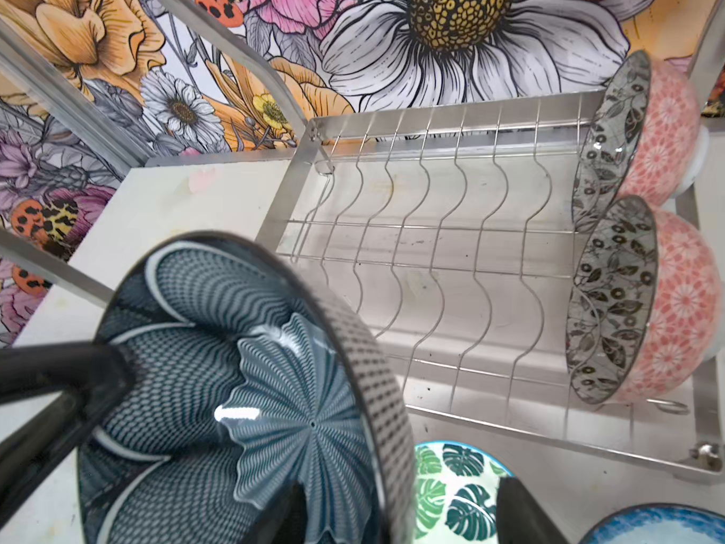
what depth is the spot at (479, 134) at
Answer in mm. ~398 millimeters
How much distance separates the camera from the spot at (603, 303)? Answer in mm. ~244 millimeters
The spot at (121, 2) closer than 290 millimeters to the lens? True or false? False
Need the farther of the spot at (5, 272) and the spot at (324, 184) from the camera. The spot at (5, 272)
